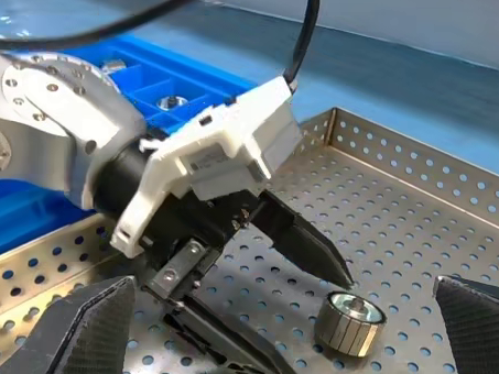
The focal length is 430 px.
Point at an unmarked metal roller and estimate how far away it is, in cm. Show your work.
Position in the image: (348, 323)
Edge pixels: (321, 310), (375, 337)
Apparent size = √((375 - 321)² + (337 - 310)²) = 60 px
True size ≈ 3.1 cm
Distance = focal length · true size / apparent size = 430 · 3.1 / 60 = 22.2 cm
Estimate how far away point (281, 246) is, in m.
0.252
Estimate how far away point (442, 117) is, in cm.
48.2
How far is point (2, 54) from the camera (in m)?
0.198
